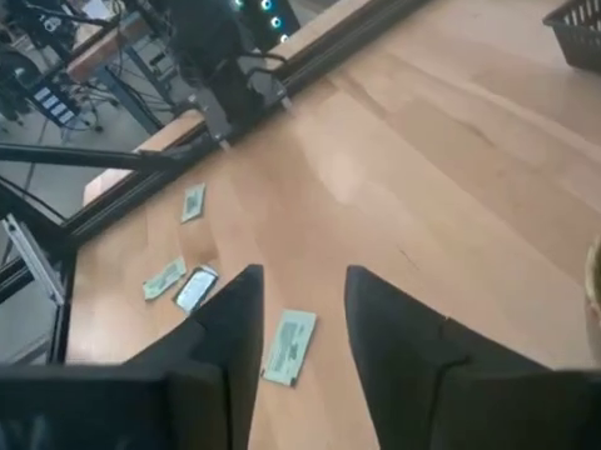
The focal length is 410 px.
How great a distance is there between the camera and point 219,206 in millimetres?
517

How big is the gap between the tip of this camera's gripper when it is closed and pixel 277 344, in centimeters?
25.8

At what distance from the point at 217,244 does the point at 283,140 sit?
171 millimetres

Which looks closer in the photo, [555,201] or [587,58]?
[555,201]

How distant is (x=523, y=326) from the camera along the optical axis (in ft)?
0.911

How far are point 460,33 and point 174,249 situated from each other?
44.4 centimetres

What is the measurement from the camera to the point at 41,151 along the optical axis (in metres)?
0.519

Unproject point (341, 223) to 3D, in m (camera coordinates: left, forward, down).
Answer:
(-0.039, 0.406, -0.002)

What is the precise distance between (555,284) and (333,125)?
12.10 inches

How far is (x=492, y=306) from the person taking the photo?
29.4 cm

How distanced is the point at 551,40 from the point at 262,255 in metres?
0.365

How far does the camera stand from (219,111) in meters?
0.572

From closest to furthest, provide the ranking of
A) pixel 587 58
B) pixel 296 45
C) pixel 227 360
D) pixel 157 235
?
pixel 227 360, pixel 587 58, pixel 157 235, pixel 296 45

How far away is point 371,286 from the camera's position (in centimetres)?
9.5

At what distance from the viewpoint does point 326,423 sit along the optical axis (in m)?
0.295

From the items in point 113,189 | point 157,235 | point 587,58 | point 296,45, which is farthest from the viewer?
point 296,45

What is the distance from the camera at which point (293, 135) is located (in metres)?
0.539

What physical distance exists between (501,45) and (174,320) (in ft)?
1.522

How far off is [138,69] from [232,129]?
6.076 ft

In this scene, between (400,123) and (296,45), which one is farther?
(296,45)

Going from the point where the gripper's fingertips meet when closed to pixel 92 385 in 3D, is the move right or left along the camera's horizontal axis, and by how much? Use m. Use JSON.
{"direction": "left", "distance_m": 0.018}

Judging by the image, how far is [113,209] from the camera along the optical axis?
2.040 ft

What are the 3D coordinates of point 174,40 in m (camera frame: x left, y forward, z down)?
(0.158, 0.489, -0.232)

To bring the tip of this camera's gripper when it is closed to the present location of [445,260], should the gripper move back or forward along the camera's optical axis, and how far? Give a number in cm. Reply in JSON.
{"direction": "forward", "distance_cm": 22.2}

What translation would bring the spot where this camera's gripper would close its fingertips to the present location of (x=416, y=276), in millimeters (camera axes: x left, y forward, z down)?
(-92, 225, 24)

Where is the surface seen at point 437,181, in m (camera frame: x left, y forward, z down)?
(-0.125, 0.383, -0.040)

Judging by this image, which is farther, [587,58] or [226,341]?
[587,58]
